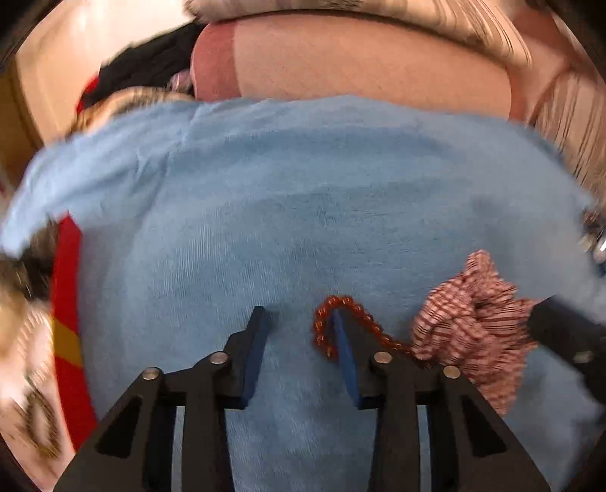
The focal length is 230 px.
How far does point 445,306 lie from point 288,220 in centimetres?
10.6

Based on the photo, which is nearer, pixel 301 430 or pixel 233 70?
pixel 301 430

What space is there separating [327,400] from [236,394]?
5.2 centimetres

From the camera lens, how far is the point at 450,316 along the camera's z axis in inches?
3.75

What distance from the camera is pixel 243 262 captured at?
132mm

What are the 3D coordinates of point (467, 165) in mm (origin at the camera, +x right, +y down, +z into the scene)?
(189, -99, 201)

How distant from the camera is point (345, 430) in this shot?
8.6 centimetres

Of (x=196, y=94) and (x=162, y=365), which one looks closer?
(x=162, y=365)

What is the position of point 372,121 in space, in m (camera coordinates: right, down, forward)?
(0.088, -0.164, 0.247)

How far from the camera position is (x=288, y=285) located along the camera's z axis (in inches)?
4.97

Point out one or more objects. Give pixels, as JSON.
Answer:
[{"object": "orange bead strand", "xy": [320, 313]}, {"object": "red box", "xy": [66, 310]}]

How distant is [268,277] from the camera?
0.13 meters

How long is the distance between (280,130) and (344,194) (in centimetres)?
10.6

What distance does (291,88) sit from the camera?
329mm

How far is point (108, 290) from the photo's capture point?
0.395 ft

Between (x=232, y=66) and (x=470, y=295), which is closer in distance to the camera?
(x=470, y=295)

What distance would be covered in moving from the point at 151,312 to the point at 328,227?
12.2cm

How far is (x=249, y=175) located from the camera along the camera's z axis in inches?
7.07
